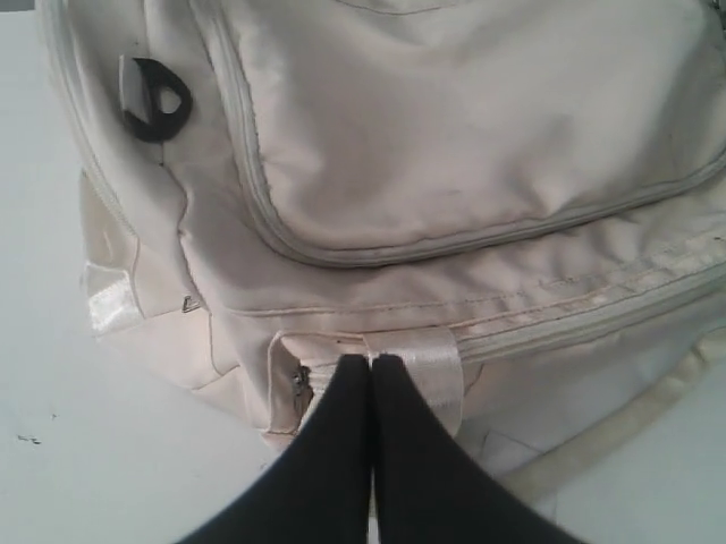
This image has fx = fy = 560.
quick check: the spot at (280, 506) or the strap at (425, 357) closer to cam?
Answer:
The spot at (280, 506).
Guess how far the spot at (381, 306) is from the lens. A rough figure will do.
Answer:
About 24 cm.
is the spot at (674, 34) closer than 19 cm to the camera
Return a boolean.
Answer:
False
